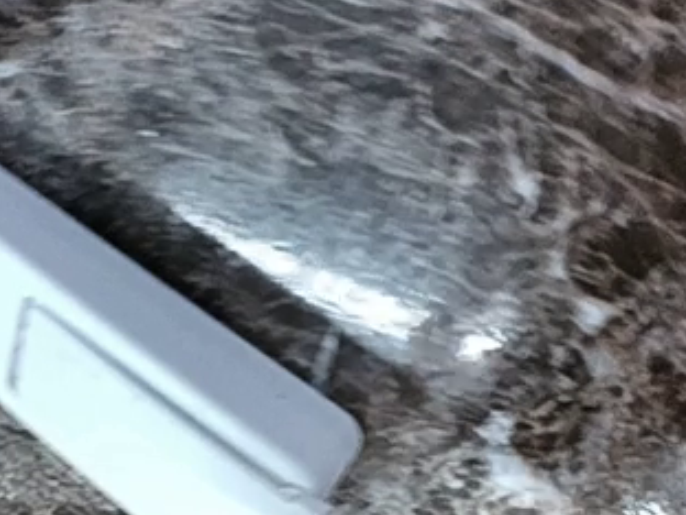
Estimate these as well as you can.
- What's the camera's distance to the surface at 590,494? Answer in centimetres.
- Approx. 11.3 centimetres
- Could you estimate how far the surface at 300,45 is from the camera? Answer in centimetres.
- Approx. 11.2 centimetres
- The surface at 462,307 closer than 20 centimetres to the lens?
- Yes
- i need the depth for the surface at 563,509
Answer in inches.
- Approx. 4.6 inches
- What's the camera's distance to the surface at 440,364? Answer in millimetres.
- Approx. 118 millimetres
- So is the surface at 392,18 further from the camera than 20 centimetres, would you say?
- No
